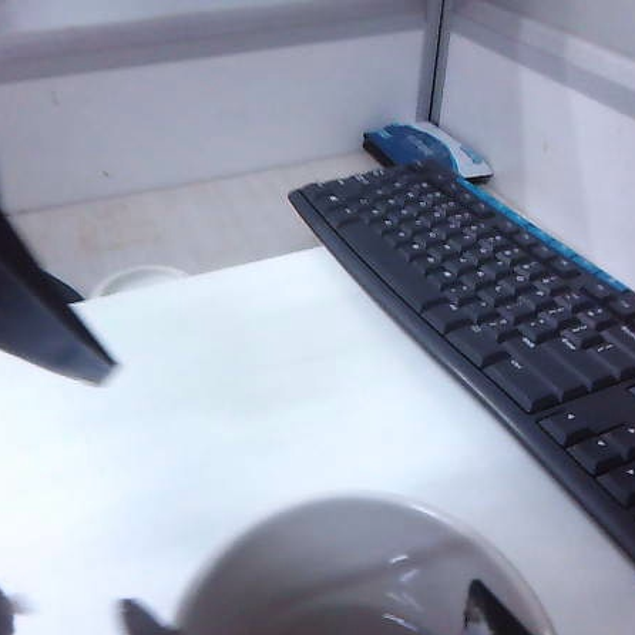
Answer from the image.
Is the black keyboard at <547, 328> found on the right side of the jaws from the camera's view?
yes
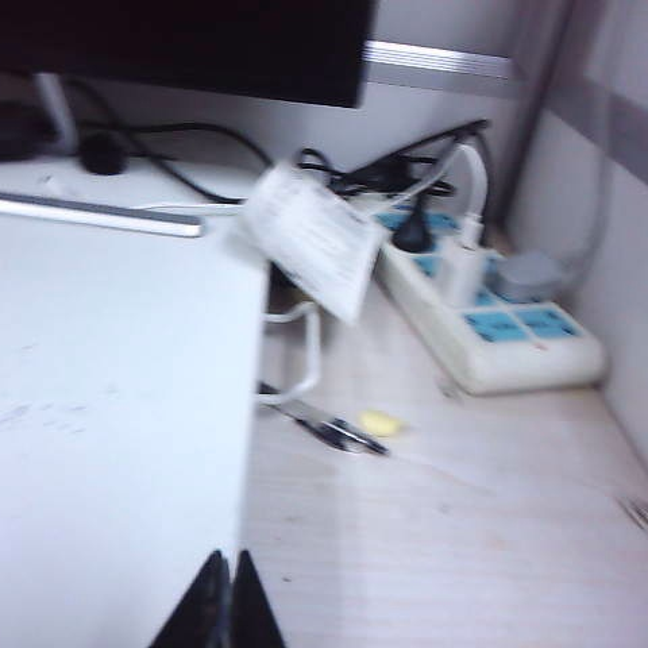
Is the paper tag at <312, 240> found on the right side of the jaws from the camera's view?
yes
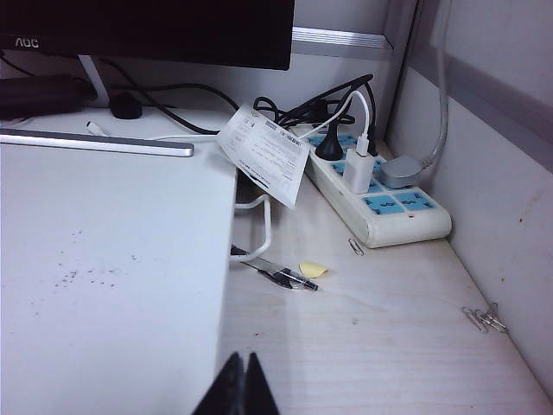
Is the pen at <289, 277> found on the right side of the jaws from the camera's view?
yes
